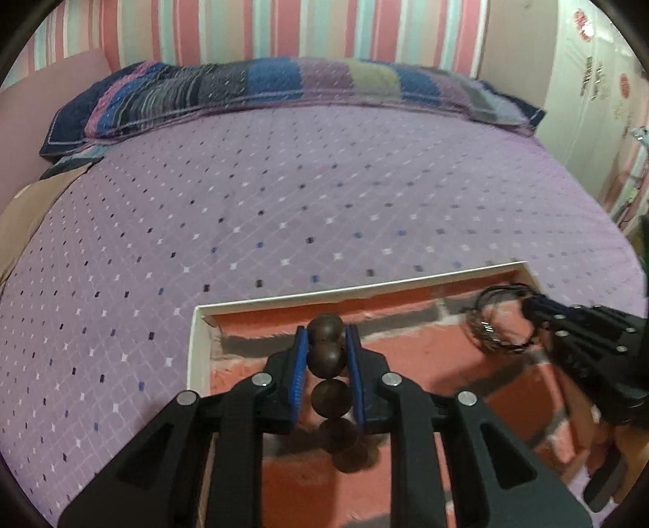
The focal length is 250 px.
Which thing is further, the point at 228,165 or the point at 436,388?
the point at 228,165

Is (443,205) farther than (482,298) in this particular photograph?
Yes

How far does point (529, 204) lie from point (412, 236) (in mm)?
328

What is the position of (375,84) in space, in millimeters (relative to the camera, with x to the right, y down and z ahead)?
(163, -581, 633)

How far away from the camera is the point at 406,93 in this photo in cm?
65.4

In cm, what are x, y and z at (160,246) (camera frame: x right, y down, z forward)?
(-19.7, -2.3, 25.3)

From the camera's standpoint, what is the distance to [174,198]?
12.50 inches

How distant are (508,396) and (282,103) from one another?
31.69 inches

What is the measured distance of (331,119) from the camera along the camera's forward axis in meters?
0.540

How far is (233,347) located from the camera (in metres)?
0.182

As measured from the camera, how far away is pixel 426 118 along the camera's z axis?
0.632 meters

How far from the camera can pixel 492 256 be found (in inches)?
10.34

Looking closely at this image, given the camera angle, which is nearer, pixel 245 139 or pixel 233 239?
pixel 233 239

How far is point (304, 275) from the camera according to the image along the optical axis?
0.236 m

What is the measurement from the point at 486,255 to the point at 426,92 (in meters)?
0.727

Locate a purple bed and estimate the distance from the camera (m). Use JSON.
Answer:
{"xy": [284, 195], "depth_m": 0.312}

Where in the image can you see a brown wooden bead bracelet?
[329, 392]

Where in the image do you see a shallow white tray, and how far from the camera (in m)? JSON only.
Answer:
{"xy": [198, 349], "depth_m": 0.156}

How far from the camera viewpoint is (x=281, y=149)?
0.409m

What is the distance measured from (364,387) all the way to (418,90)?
91.6 cm
